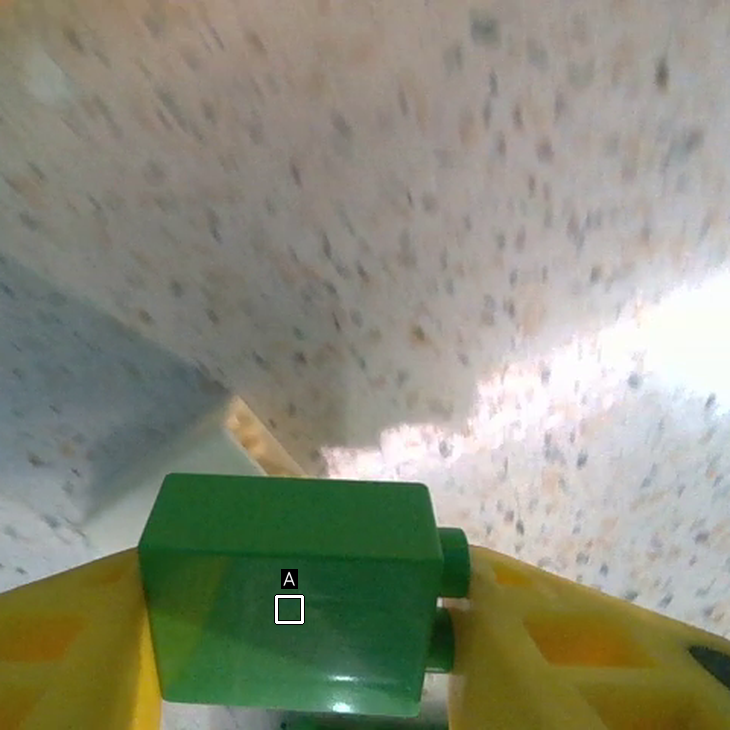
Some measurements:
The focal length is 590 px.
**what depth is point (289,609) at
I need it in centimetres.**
About 7.7 centimetres.

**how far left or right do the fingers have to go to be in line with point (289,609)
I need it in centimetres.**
It comes to 0.2 centimetres left.

